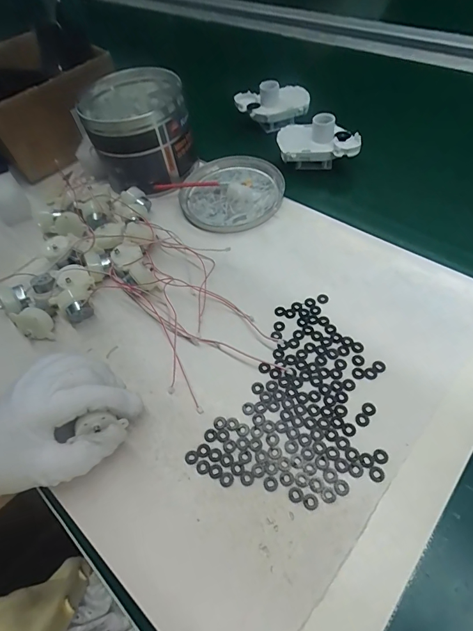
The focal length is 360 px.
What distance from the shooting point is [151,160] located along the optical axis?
1.458 ft

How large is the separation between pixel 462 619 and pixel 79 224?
0.480m

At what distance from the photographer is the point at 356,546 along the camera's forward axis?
24.1cm

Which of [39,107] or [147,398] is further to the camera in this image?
[39,107]

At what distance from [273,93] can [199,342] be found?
1.353ft

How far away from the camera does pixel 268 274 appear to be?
15.03 inches

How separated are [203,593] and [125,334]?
223 millimetres

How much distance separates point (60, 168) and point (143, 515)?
47.2 cm

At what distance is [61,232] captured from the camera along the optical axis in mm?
426

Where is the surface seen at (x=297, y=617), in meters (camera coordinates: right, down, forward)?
(0.038, 0.189, 0.224)

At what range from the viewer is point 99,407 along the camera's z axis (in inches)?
10.82

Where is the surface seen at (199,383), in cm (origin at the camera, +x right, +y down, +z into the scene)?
(-3.3, 6.1, 32.0)

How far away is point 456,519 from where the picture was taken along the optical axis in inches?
9.62

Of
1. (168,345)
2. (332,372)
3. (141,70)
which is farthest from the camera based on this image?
(141,70)

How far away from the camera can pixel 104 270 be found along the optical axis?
0.390 m

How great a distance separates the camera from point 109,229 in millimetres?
412

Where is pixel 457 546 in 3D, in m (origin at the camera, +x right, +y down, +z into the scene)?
(0.146, 0.152, 0.237)

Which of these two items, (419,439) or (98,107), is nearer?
(419,439)

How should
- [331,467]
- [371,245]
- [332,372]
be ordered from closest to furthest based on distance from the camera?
[331,467] → [332,372] → [371,245]

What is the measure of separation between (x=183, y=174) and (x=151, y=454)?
0.354 m

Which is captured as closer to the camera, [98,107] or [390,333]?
[390,333]

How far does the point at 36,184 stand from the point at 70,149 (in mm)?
104

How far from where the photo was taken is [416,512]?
0.250 metres
